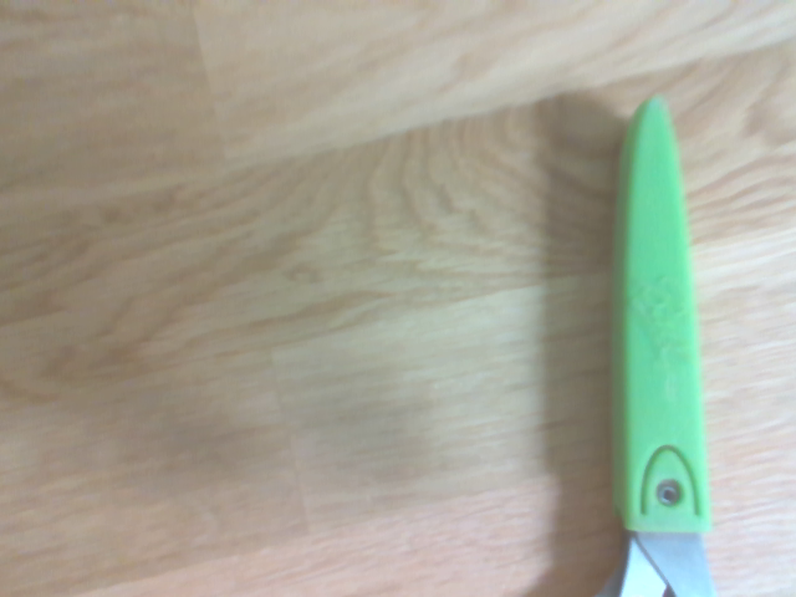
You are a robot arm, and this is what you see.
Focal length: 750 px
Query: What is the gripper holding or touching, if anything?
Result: Nothing visible; no gripper in view
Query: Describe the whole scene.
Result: A long green cover with a pointed tip lies on the right side of a light wooden surface. Part of a silver metal object shows at its wide end, at the bottom edge of the photo. The rest of the surface is bare wood grain with soft shadows.
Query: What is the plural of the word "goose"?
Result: Geese
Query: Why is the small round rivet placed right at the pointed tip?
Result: The rivet isn't at the pointed tip; it's near the wide end.
